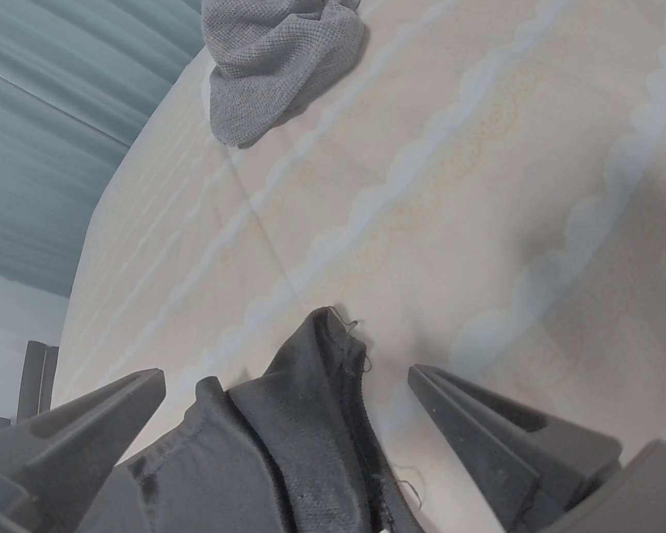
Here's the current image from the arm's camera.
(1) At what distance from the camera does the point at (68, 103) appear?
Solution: 73.0 cm
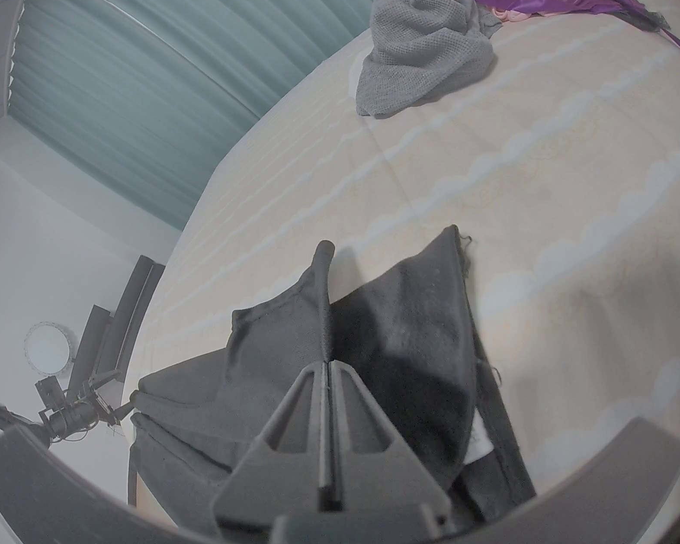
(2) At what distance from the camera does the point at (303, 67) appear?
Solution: 95.0 cm
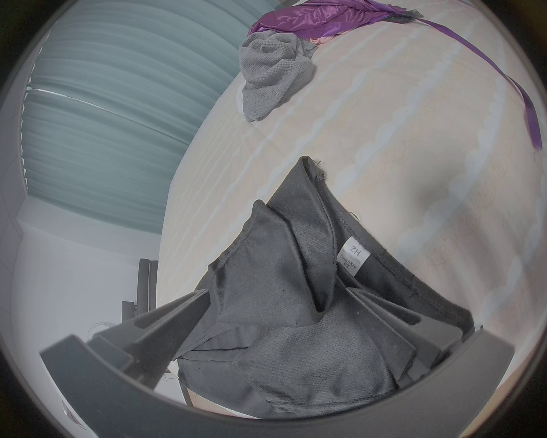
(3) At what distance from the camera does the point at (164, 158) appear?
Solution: 123.6 cm
